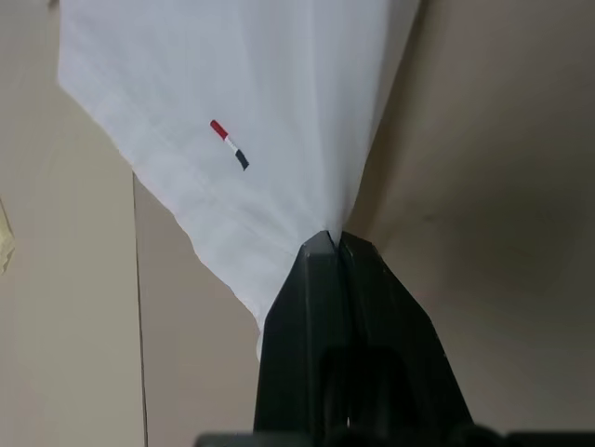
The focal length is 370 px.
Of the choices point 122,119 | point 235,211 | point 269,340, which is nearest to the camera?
point 269,340

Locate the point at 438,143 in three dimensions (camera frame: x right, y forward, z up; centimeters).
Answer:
(4.2, 10.9, 2.4)

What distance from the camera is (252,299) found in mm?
138

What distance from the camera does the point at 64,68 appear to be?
22.2cm

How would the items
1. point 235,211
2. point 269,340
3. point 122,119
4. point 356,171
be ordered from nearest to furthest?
1. point 269,340
2. point 356,171
3. point 235,211
4. point 122,119

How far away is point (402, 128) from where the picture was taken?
0.114 metres

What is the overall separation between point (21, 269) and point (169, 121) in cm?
26.5

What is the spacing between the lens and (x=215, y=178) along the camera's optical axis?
0.155 m

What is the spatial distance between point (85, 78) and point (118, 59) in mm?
33

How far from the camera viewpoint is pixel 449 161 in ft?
0.356

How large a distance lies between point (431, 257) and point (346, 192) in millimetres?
34

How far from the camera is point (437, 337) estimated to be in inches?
2.61

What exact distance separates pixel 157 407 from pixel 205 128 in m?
0.160

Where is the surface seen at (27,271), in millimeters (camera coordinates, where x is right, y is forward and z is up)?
(-243, 322, -44)

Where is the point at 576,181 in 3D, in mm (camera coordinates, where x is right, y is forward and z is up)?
(72, 94, 11)

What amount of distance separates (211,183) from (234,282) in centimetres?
4.3

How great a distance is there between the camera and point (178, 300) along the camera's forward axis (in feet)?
0.630

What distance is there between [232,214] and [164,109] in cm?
7.0

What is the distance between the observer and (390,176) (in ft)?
0.381

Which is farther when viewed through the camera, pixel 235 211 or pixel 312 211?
pixel 235 211

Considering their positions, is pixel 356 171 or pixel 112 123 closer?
pixel 356 171

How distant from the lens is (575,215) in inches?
3.70

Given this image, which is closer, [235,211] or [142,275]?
[235,211]
